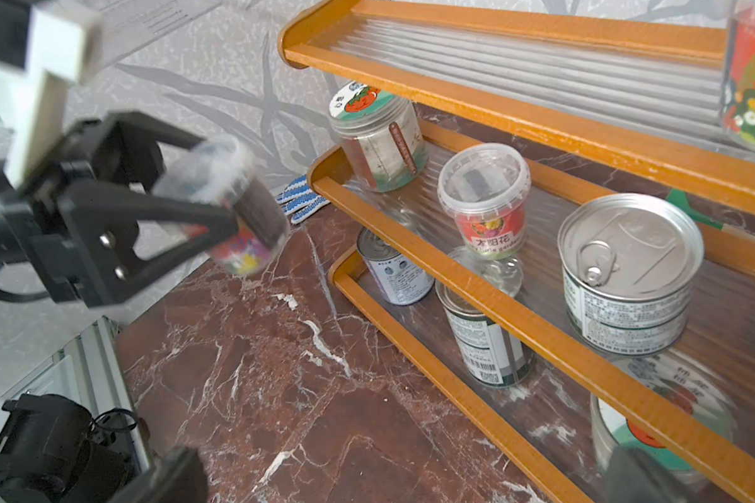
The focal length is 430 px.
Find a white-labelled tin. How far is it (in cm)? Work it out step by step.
Position in the image: (401, 277)
Endpoints: (358, 250), (422, 297)
Apparent size = sqrt((422 - 358)**2 + (297 - 250)**2) = 79 px
Real size ~ 9.8 cm
Distance from the camera = focal length * real size / apparent size = 430 * 9.8 / 79 = 53.3 cm
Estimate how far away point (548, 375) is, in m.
0.430
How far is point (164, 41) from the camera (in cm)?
66.3
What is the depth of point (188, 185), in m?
0.264
